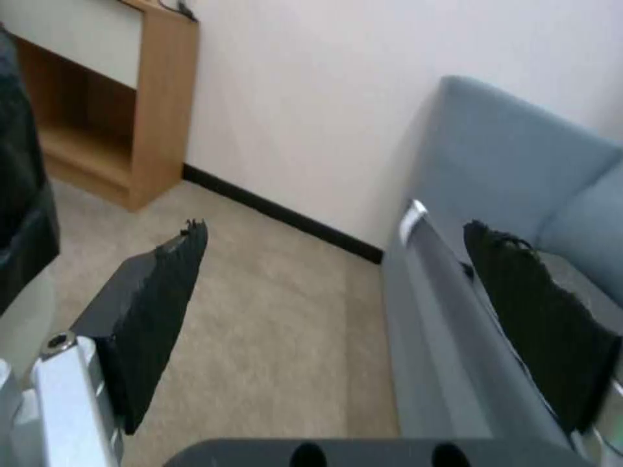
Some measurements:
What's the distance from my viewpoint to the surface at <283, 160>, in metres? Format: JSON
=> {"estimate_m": 1.177}
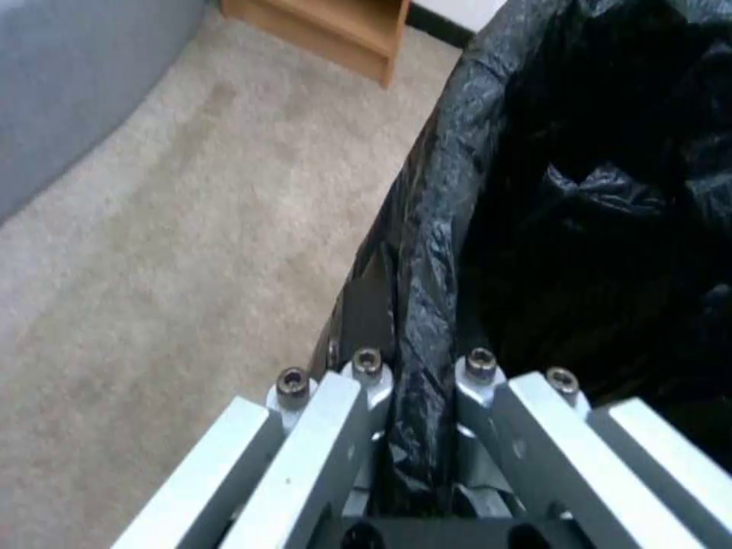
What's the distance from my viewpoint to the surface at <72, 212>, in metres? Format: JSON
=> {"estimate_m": 0.478}
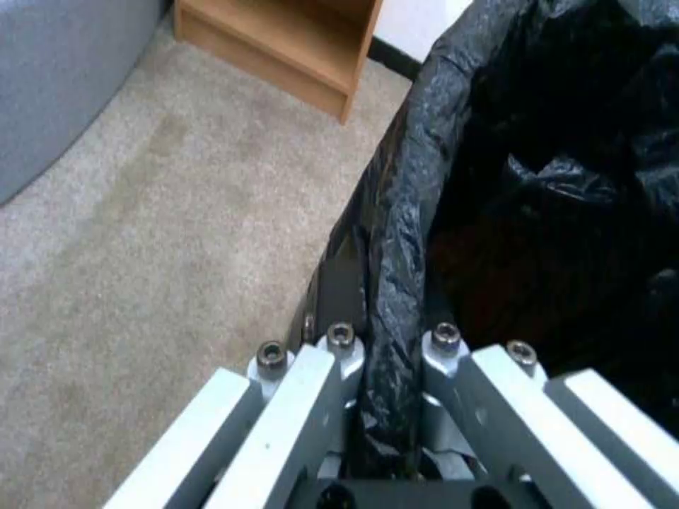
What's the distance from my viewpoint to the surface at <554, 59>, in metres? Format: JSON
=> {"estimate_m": 0.153}
